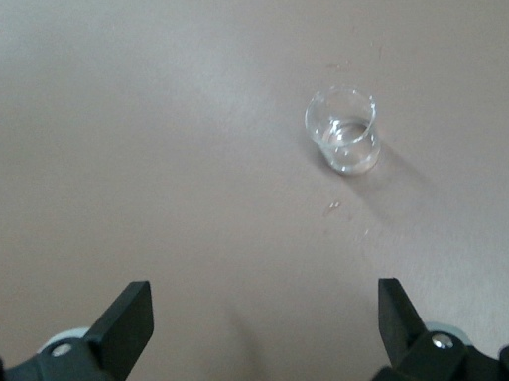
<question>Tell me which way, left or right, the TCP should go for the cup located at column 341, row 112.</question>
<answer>Right</answer>
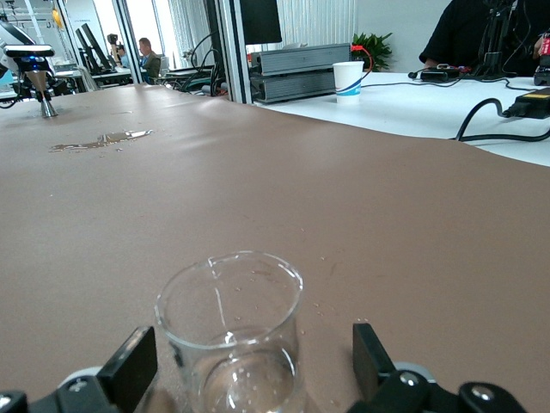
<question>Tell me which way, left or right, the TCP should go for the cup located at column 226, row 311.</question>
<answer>Left</answer>
